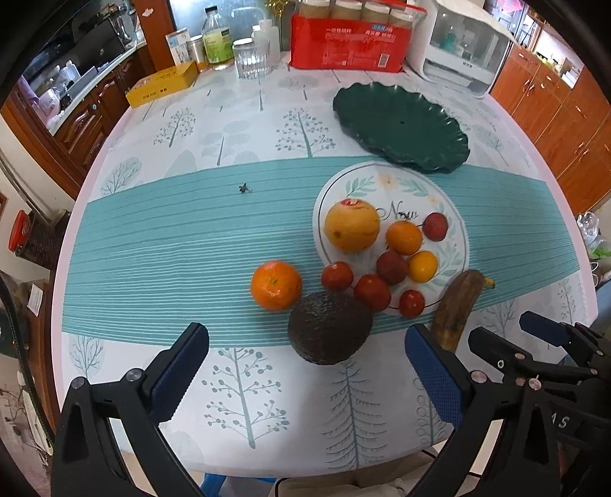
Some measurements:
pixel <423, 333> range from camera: 9.6 cm
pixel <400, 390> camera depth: 19.2 cm
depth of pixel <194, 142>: 31.6 cm
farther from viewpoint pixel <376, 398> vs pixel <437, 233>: pixel <437, 233>
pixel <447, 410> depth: 6.0 cm
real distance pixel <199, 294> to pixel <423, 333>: 21.4 cm
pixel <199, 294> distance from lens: 22.9 cm
